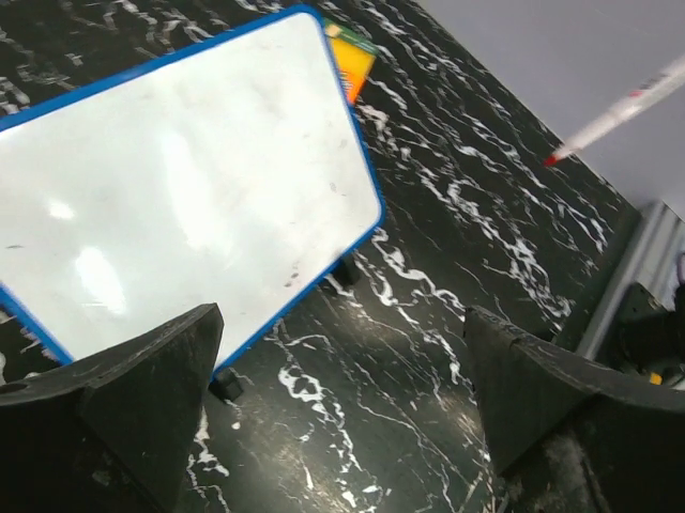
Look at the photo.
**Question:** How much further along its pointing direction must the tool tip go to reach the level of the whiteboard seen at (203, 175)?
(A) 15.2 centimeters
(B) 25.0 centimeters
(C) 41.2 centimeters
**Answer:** A

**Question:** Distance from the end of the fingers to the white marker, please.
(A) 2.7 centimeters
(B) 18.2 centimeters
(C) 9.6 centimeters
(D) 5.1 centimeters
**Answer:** B

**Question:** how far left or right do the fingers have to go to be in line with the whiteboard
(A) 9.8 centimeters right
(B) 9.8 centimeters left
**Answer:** B

